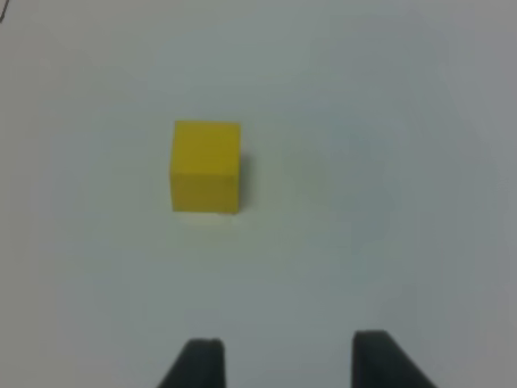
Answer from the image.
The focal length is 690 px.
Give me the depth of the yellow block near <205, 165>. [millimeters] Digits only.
394
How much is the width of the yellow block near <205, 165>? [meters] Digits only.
0.039
